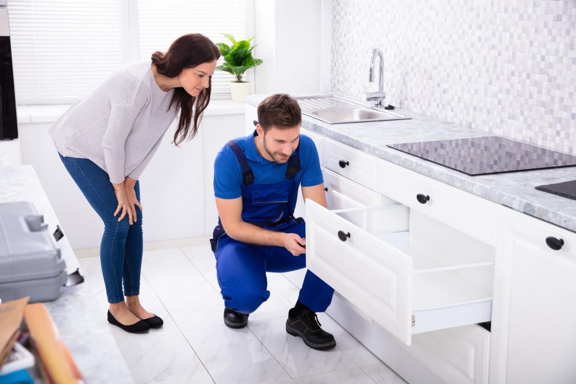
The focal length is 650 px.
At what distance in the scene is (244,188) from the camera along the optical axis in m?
2.39

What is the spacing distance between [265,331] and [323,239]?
0.82m

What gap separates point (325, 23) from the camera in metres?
3.67

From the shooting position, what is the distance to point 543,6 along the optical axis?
212cm

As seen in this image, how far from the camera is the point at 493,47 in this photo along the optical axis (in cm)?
238

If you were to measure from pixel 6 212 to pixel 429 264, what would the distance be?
4.57ft

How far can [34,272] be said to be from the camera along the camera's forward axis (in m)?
1.02

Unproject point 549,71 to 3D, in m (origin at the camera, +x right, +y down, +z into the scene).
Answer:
(0.85, -0.39, 2.12)

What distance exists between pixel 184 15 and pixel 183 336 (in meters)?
2.02

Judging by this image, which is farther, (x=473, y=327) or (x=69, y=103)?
(x=69, y=103)

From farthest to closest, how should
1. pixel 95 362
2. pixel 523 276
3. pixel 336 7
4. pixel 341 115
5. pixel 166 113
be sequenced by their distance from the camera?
1. pixel 336 7
2. pixel 341 115
3. pixel 166 113
4. pixel 523 276
5. pixel 95 362

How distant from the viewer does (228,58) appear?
374 cm

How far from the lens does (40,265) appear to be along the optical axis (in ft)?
3.36

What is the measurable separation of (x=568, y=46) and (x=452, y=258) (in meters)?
0.76

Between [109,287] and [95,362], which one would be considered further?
[109,287]

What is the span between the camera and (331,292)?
253cm

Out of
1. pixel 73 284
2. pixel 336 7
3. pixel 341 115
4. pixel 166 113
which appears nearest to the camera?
pixel 73 284

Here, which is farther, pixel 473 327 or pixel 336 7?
pixel 336 7

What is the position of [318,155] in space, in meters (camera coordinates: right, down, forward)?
(0.11, -0.14, 2.49)

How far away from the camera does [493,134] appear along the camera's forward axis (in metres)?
2.43

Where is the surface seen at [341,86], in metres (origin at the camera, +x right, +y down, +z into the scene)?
(0.30, -0.59, 3.62)

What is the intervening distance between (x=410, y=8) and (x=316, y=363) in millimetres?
1581

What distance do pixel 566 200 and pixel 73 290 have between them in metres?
1.14
